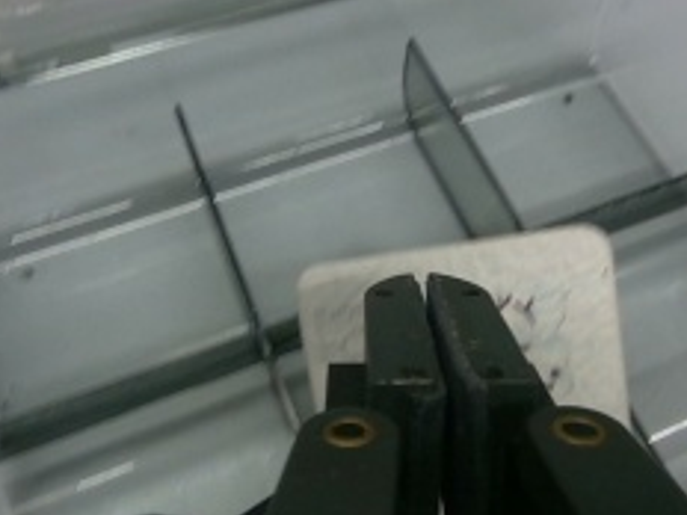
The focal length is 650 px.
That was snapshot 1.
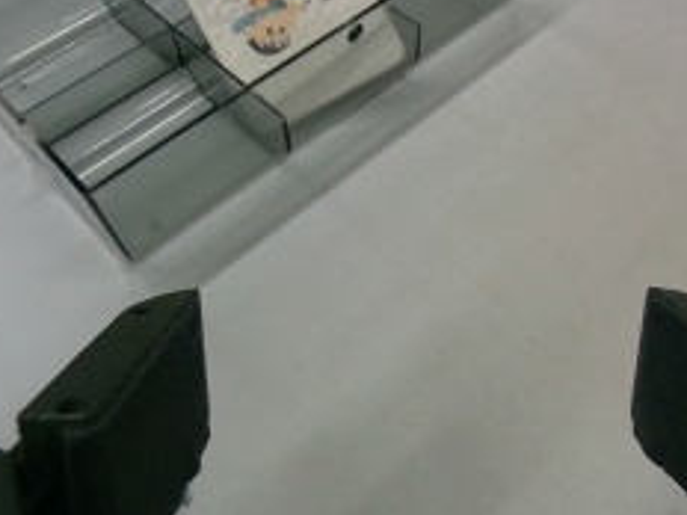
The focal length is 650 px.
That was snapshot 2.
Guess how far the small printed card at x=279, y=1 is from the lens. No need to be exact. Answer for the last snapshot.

About 0.22 metres

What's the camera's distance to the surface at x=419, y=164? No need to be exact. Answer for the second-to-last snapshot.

About 0.17 metres

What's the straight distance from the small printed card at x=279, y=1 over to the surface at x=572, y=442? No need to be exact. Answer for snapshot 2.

About 0.17 metres

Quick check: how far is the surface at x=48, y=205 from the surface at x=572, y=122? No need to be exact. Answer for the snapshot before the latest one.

About 0.14 metres

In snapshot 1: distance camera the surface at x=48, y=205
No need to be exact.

About 0.16 metres

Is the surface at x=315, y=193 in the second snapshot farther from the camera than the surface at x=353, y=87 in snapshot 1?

Yes

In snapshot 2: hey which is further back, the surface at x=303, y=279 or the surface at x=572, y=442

The surface at x=303, y=279

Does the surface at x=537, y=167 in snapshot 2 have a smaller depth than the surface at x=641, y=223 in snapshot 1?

No

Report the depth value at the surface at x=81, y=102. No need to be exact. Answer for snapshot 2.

About 0.22 metres

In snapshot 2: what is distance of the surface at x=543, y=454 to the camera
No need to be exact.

About 0.16 metres

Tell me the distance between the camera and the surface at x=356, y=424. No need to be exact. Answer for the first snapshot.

About 0.07 metres

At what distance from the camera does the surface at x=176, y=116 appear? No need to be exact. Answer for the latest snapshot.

About 0.23 metres

